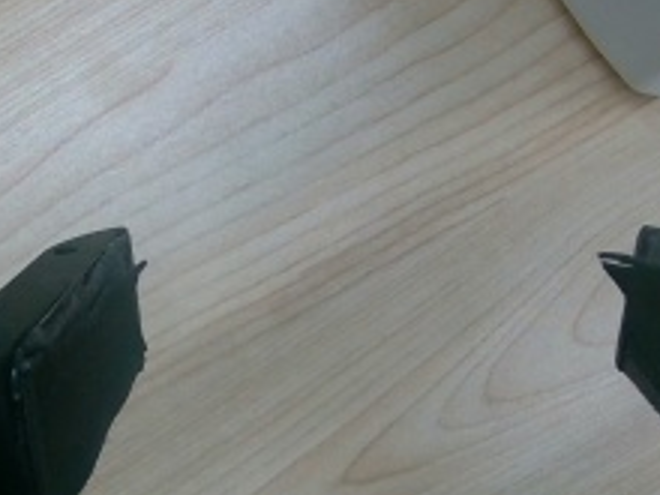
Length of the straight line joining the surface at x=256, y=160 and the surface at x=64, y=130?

about 5.9 cm

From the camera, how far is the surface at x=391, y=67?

about 19.8 cm

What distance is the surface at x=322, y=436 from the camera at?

about 18.6 cm

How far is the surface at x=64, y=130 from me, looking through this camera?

about 19.9 cm

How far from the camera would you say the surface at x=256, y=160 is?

about 19.6 cm

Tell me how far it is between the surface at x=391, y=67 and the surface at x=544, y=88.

about 4.6 cm

